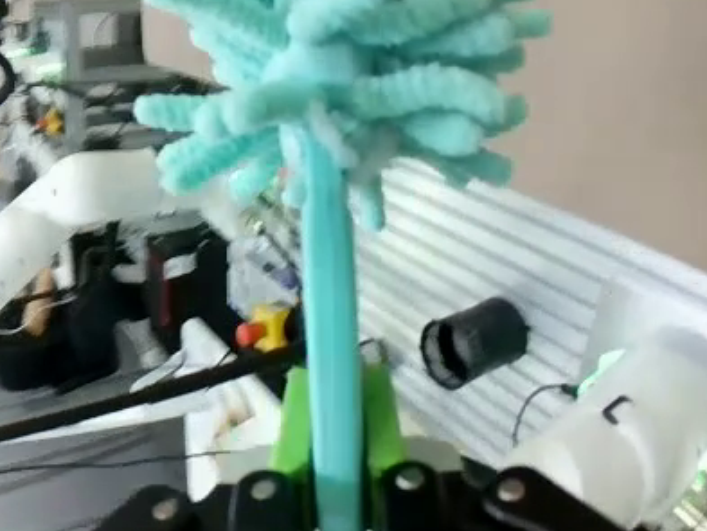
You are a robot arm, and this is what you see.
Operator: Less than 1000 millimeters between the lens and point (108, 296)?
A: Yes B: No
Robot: B
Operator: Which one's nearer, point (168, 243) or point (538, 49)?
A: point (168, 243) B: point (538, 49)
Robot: B
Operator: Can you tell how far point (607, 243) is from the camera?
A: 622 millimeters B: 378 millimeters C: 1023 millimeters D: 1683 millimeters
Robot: A
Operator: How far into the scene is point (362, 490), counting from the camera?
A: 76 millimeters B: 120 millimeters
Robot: B
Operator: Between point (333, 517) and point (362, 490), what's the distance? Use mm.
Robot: 7 millimeters
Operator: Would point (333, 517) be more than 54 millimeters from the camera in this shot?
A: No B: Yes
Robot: B
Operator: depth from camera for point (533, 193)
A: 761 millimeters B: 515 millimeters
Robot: B
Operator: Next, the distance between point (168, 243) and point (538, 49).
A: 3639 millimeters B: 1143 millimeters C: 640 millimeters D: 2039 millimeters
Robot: D
